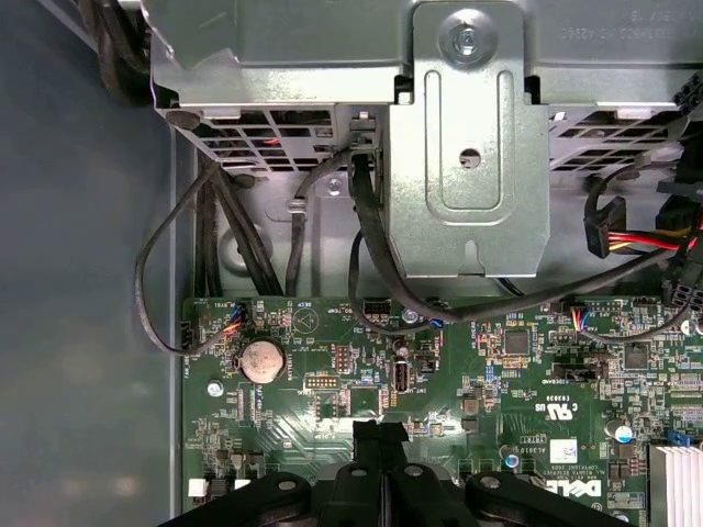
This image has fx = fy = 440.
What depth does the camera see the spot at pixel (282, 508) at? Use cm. 9.6
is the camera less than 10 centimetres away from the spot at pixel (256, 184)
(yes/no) No.
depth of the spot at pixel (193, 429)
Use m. 0.210
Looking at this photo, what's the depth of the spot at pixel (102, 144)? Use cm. 15.0
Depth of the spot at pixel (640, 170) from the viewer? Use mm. 215
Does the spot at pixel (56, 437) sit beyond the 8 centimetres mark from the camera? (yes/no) Yes.
